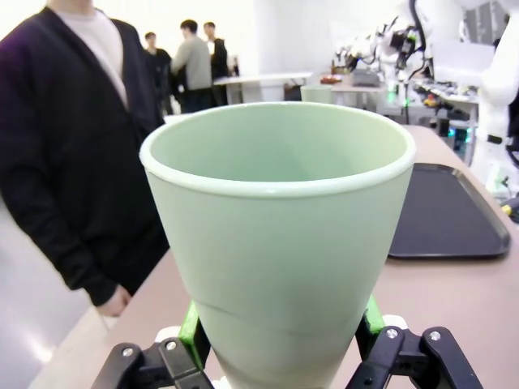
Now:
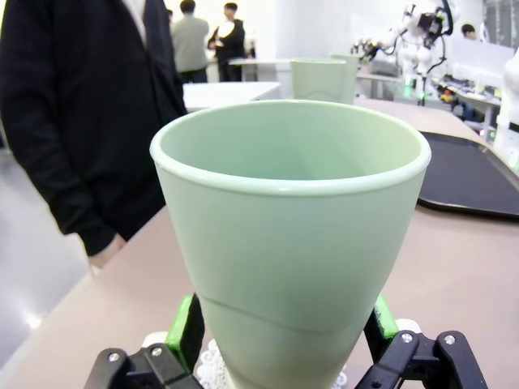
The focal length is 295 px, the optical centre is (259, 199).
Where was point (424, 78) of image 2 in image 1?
[406, 84]
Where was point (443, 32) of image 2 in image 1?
[416, 49]
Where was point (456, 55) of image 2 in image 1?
[437, 58]
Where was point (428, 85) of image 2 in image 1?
[411, 91]
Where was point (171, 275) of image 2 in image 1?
hidden
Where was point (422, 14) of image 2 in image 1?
[394, 33]
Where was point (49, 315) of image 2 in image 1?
[59, 349]
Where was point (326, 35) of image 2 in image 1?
[308, 45]
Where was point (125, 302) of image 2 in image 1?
hidden
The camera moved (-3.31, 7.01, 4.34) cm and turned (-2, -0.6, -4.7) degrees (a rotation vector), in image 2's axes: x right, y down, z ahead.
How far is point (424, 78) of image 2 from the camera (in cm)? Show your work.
Match in image 1: (406, 84)
Lens distortion: too large to triangulate
Depth ≈ 178.9 cm
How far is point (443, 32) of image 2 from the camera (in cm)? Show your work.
Match in image 1: (416, 49)
Lens distortion: too large to triangulate
Depth ≈ 67.6 cm
